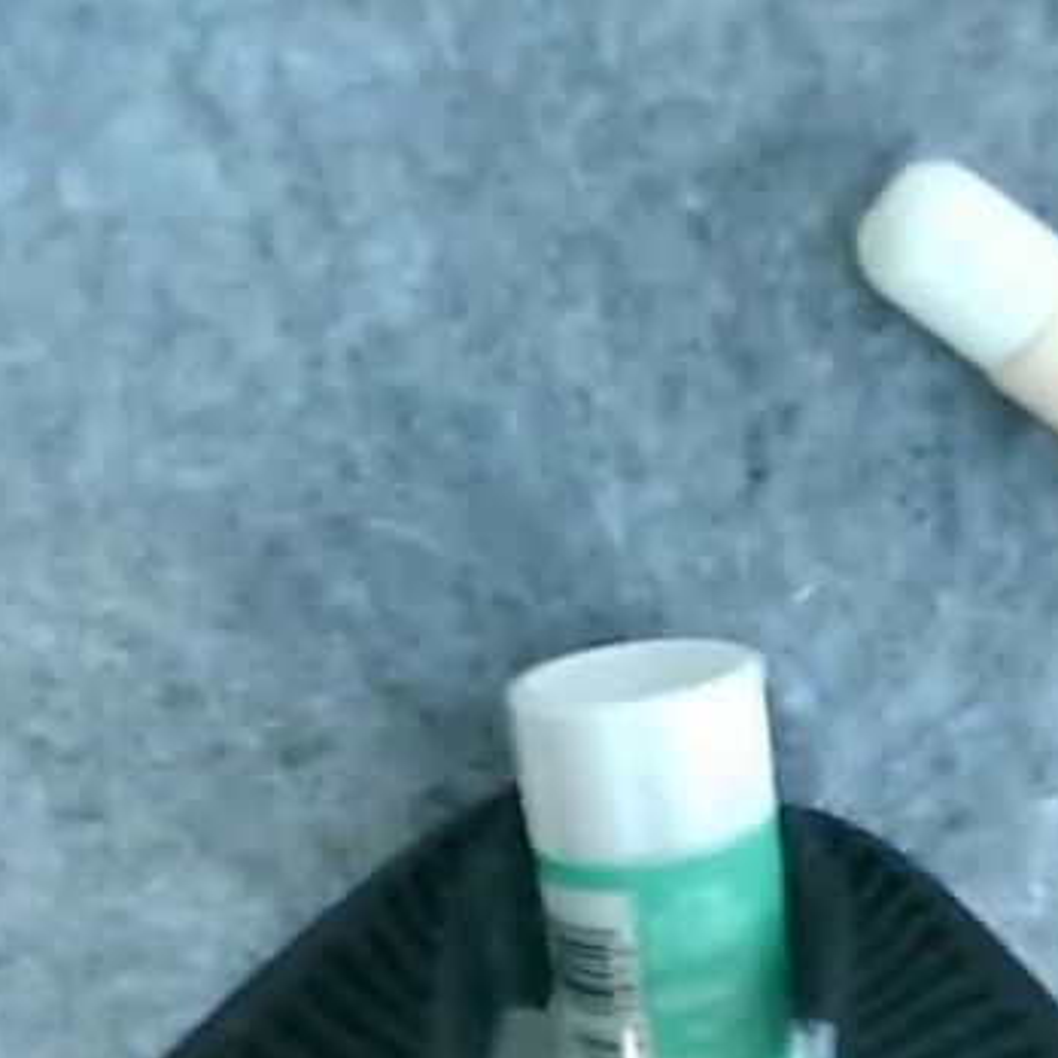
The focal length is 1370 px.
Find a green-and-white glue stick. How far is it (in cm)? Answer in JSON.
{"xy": [658, 950], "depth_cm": 10.3}
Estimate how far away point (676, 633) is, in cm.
11.5
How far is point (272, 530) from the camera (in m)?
0.112
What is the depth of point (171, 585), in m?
0.113
